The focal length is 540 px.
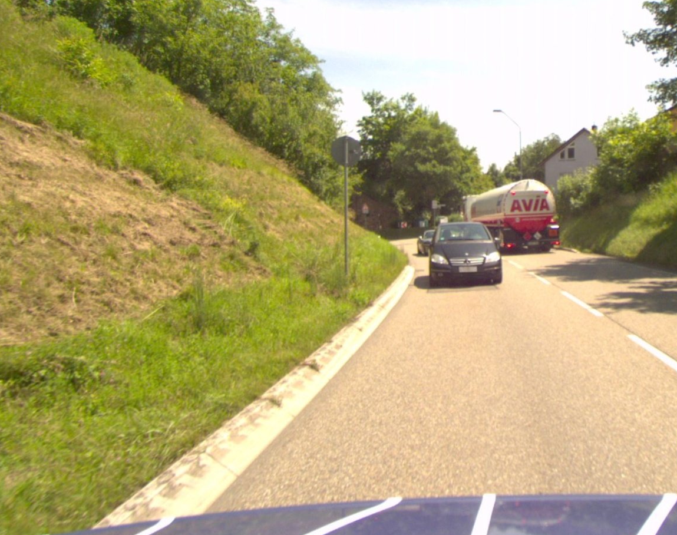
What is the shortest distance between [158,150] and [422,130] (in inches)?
1769

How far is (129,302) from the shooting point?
6782 mm

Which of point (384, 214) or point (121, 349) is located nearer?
point (121, 349)

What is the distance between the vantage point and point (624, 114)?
23.8 m

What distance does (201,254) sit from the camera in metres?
9.37

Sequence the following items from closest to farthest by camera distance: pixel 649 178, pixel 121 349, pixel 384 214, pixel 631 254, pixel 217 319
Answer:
pixel 121 349 < pixel 217 319 < pixel 631 254 < pixel 649 178 < pixel 384 214

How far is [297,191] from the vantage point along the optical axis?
22264mm

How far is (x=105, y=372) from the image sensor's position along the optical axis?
5.19 meters

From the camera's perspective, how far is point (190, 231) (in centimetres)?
991

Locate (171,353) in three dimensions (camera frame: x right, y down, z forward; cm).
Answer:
(-154, 85, 623)

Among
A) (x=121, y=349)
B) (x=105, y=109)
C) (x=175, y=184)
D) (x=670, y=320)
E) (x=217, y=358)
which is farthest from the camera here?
(x=105, y=109)

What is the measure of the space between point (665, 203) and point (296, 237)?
49.5 ft

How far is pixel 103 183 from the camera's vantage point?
9.77 m

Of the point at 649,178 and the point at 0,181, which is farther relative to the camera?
the point at 649,178

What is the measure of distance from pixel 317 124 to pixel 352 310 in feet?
72.8

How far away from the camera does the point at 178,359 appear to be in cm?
606

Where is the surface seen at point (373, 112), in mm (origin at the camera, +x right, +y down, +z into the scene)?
(4619, -18172, 63166)

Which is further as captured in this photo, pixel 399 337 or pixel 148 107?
pixel 148 107

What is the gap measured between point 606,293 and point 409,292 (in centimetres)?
464

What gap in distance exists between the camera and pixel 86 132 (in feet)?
34.7

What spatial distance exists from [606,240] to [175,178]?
18.3 meters

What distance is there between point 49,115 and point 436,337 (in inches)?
280

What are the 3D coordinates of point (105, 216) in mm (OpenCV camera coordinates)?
(-2983, -739, 8563)
